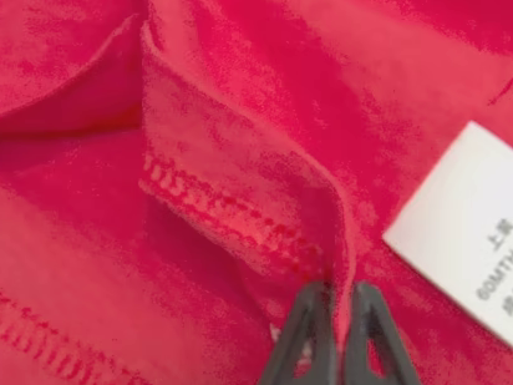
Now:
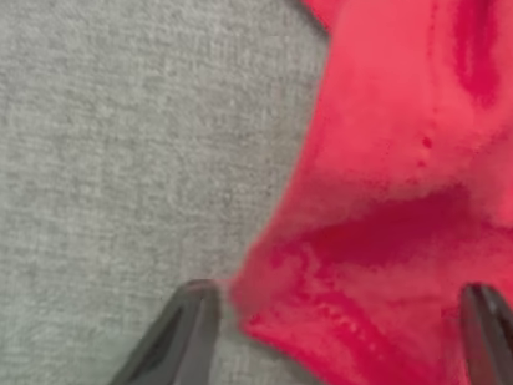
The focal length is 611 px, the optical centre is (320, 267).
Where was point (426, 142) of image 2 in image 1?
moved
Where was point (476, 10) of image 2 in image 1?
moved
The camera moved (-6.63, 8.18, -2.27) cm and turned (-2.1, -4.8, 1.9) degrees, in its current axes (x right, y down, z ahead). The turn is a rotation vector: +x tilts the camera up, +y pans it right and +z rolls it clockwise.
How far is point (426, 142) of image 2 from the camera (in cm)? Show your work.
Same point in image 1: it moved, so can't triangulate
Depth ≈ 7.4 cm
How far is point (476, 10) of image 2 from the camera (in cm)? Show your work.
Same point in image 1: it moved, so can't triangulate
Depth ≈ 8.1 cm
